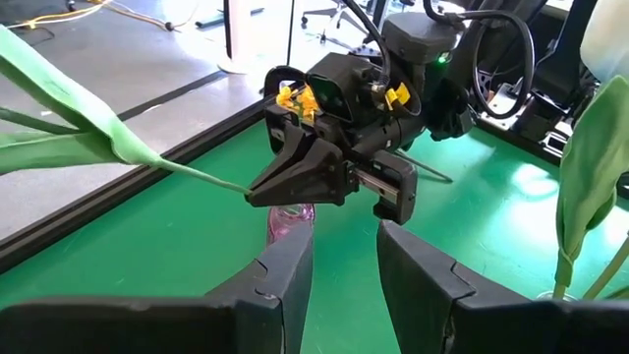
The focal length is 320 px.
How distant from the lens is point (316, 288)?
1.088ft

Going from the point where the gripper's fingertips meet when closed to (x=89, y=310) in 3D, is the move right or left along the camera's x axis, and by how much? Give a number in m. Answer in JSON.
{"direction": "left", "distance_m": 0.035}

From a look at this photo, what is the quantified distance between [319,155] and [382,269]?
0.563ft

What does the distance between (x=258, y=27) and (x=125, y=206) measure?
2.94m

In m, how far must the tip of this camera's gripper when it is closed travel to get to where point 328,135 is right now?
0.18

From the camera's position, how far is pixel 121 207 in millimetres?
365

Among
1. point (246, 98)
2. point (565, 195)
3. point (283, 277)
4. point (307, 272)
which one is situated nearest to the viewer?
point (283, 277)

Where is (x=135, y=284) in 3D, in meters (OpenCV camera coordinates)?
(-0.178, 0.101, 0.307)

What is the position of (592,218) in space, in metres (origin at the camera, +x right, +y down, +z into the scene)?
(0.146, 0.020, 0.168)

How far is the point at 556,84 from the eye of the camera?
0.48m

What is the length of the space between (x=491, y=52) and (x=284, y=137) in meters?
0.21

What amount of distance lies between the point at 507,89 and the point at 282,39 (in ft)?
8.21

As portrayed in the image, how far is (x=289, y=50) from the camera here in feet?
8.29

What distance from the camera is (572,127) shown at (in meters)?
0.52

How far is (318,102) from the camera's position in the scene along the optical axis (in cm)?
28.5

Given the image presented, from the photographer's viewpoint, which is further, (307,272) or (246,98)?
(246,98)

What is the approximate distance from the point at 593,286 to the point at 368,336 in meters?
0.27

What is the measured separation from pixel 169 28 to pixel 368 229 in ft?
9.59

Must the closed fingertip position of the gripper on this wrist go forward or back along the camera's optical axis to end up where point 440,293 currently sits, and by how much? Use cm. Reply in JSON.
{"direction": "back", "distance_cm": 4.7}

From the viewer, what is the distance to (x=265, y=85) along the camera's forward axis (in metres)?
0.57

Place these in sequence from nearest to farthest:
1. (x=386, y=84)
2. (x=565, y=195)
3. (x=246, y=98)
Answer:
(x=565, y=195) → (x=386, y=84) → (x=246, y=98)

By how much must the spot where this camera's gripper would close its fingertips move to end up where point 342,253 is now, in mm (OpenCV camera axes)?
(18, 64, 255)

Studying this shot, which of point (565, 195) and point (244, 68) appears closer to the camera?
point (565, 195)

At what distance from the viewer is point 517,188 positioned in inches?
19.11

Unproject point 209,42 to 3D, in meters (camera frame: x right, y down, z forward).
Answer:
(-0.883, -1.127, 2.594)

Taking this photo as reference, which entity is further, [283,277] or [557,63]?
[557,63]

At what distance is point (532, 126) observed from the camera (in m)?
0.54
